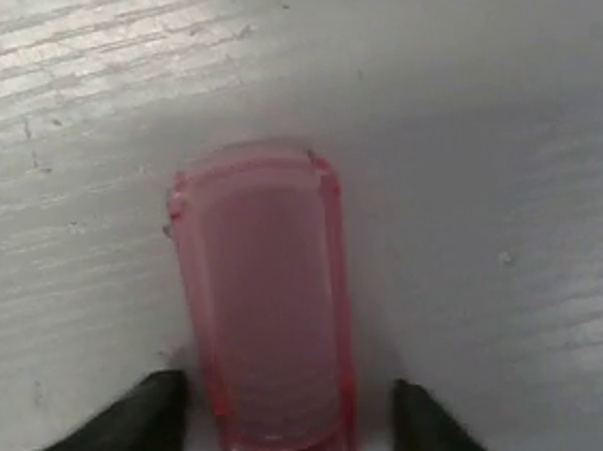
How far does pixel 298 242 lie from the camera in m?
0.137

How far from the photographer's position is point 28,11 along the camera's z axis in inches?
5.28

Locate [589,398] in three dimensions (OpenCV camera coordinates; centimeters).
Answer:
(5.2, 3.2, 15.0)

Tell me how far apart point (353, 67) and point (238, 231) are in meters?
0.032

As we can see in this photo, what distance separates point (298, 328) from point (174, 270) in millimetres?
24

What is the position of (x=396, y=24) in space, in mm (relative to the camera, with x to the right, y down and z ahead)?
(15, -31, 134)

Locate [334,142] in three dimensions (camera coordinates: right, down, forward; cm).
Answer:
(0.5, -1.3, 13.9)

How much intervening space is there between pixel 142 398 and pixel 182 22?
5.9 centimetres

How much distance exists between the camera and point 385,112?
0.451ft

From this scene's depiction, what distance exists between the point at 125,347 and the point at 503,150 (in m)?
0.073

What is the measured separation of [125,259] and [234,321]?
22 mm

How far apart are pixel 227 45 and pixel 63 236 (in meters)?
0.042

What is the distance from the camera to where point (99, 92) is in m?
0.137

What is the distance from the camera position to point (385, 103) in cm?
13.7

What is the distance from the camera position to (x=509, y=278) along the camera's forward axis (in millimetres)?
144

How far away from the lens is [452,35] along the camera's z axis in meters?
0.135

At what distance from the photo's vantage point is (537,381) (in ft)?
0.489

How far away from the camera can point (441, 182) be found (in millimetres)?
140
